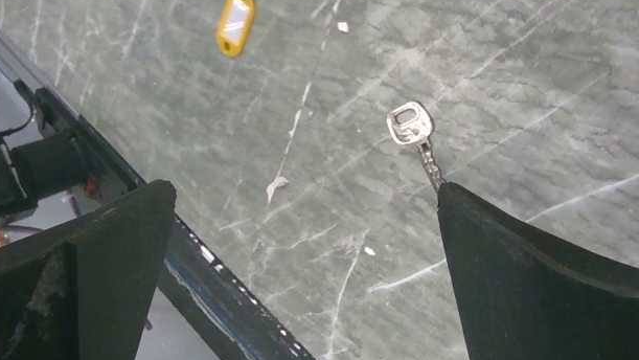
The axial distance from the jaws to the small silver key is 8cm.
The lateral shift required before the jaws line up with the small silver key is 5cm right.
The yellow tag lies at roughly 30cm from the camera.
The left/right displacement of the yellow tag relative to the tool tip is 5cm left.
